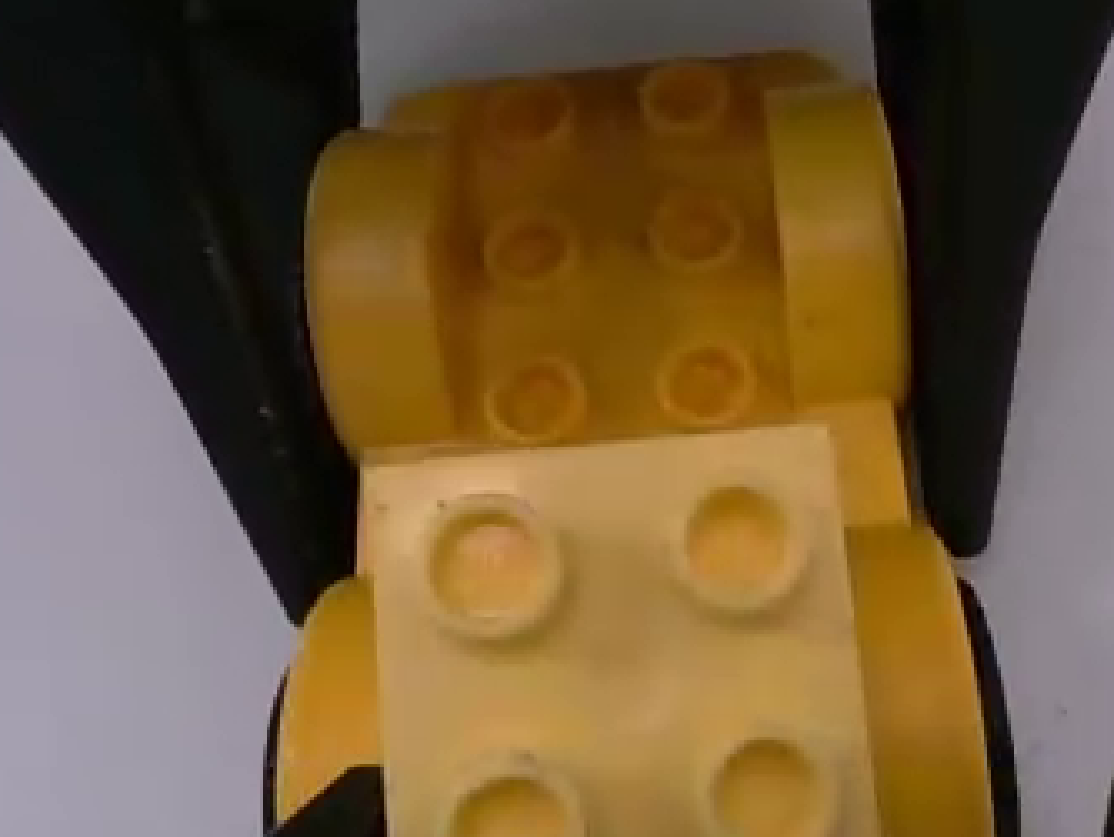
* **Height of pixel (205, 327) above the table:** 3.7 cm
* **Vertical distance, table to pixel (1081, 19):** 5.3 cm
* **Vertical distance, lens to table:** 13.3 cm
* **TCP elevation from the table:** 3.3 cm
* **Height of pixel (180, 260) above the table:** 4.2 cm
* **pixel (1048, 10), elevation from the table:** 5.4 cm
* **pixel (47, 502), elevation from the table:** 0.0 cm
